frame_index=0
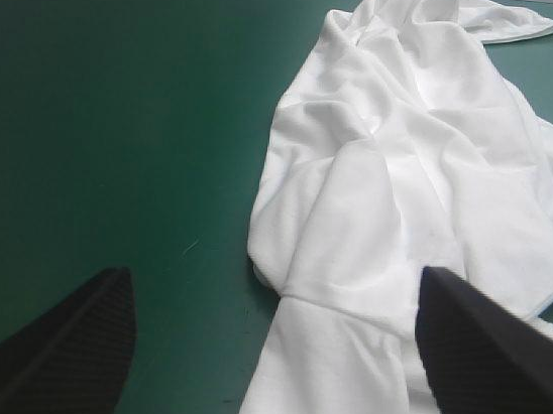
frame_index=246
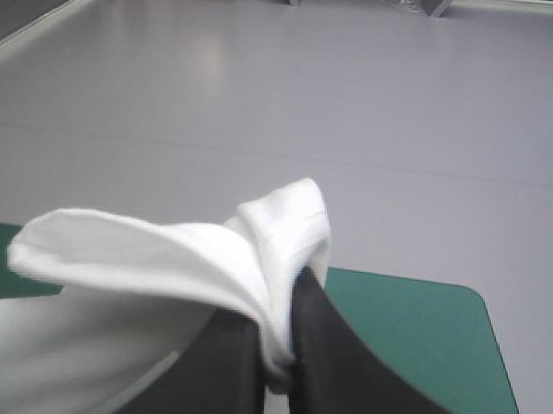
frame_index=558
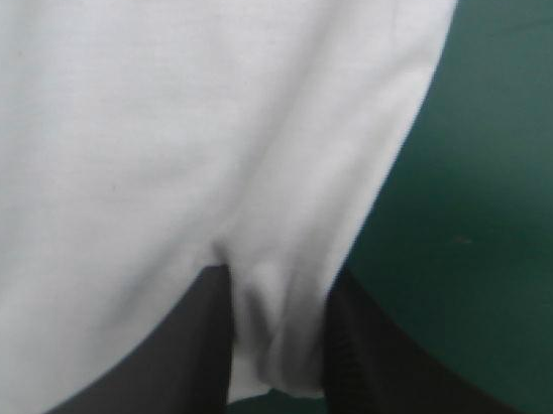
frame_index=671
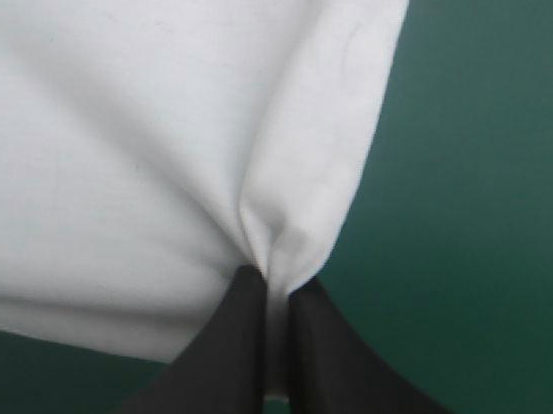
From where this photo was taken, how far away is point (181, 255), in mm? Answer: 124
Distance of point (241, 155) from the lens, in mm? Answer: 116
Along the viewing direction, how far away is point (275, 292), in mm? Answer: 111
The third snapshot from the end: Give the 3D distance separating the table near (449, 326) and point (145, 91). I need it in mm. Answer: 2595
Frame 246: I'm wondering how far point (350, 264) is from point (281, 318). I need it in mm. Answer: 1857
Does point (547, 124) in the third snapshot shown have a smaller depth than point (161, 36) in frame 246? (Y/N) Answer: Y
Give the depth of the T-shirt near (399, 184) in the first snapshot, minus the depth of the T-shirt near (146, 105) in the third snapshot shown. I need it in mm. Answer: 198
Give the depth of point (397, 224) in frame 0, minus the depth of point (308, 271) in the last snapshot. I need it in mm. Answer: 176
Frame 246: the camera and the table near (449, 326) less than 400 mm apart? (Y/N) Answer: N
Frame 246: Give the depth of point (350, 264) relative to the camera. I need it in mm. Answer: 1924
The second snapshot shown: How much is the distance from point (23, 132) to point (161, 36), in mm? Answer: 1649
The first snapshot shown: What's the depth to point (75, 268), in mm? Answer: 278
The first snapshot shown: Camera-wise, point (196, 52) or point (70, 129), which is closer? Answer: point (70, 129)
